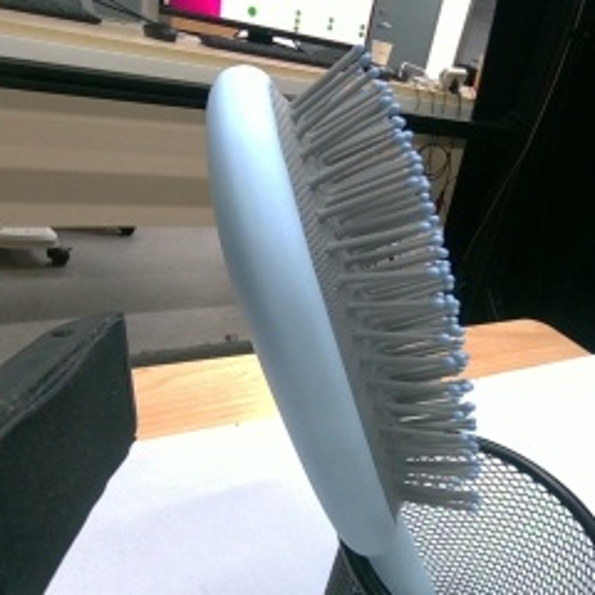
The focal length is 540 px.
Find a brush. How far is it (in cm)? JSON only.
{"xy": [326, 219], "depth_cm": 9.5}
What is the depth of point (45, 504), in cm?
6.6
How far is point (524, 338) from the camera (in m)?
0.545
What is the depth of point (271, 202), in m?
0.084
